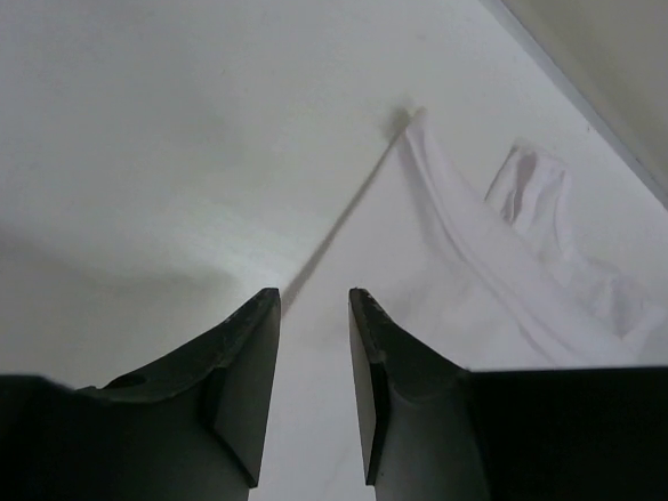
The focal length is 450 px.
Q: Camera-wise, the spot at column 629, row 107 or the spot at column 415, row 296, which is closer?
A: the spot at column 415, row 296
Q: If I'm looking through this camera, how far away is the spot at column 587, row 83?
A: ~337 mm
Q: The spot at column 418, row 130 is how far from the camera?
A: ~261 mm
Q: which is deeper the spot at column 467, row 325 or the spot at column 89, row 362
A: the spot at column 467, row 325
